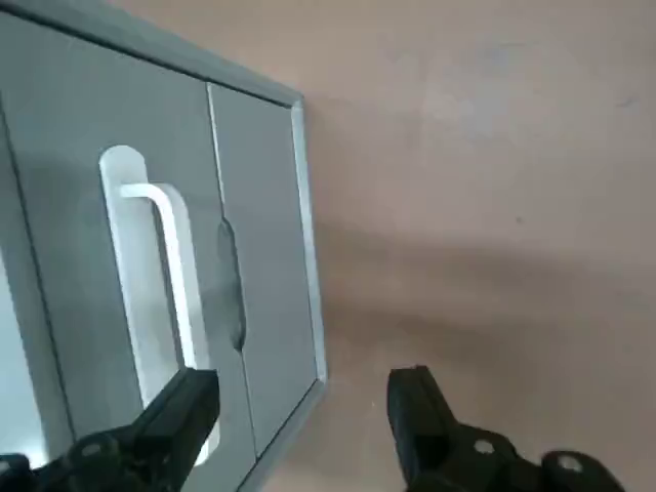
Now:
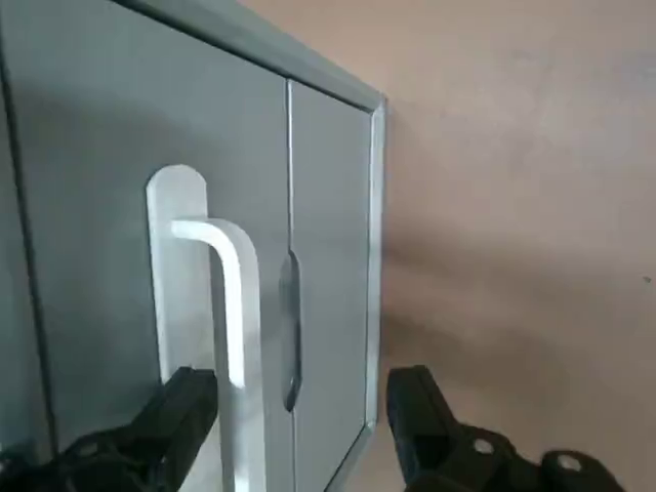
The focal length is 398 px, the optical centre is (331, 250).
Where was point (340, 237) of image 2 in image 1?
[271, 212]
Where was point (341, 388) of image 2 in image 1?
[288, 342]
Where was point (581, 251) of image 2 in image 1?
[469, 205]
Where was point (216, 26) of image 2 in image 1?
[141, 44]
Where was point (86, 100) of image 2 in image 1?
[50, 100]
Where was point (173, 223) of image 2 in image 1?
[121, 186]
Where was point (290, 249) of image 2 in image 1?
[224, 217]
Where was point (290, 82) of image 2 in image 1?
[209, 85]
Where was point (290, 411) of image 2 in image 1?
[239, 351]
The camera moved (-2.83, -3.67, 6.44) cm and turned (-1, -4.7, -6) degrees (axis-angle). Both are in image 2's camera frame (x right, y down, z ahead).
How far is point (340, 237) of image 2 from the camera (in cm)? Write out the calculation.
In image 1: (271, 212)
Lens distortion: small
Without the rotation = (271, 212) rotated by (1, 4.7, 6) degrees = (309, 201)
Disparity in y = 201 - 237 = -36 px
Pixels from centre = 201 - 250 = -49 px
Depth = (focal length × move down - pixels from centre × move ahead) / disparity = (398 × (-3.67) - (-49) × 6.44) / (-36) = (-1460.66 - (-315.56)) / (-36) = -1145.1 / (-36) = 31.8 cm
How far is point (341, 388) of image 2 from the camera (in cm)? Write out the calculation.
In image 1: (288, 342)
Lens distortion: small
Without the rotation = (288, 342) rotated by (1, 4.7, 6) degrees = (312, 331)
Disparity in y = 331 - 388 = -57 px
Pixels from centre = 331 - 250 = 81 px
Depth = (focal length × move down - pixels from centre × move ahead) / disparity = (398 × (-3.67) - 81 × 6.44) / (-57) = (-1460.66 - 521.64) / (-57) = -1982.3 / (-57) = 34.8 cm
